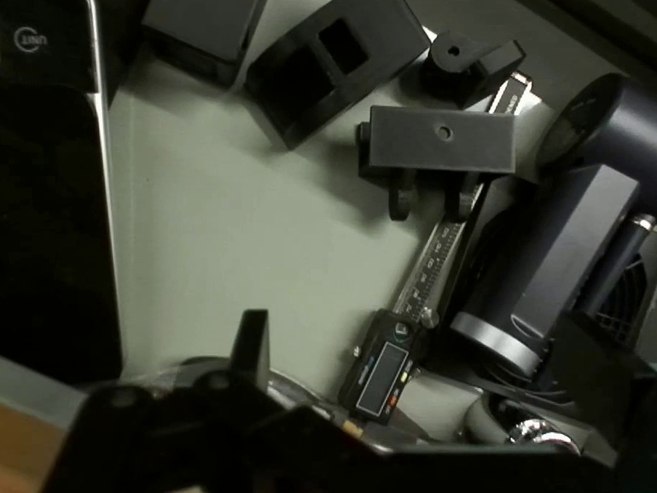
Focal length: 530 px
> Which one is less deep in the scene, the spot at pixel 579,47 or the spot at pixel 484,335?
the spot at pixel 484,335
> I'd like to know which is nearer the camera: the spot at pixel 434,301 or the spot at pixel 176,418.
the spot at pixel 176,418
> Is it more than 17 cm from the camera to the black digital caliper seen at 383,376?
yes
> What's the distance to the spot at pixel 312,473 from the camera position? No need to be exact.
8 cm
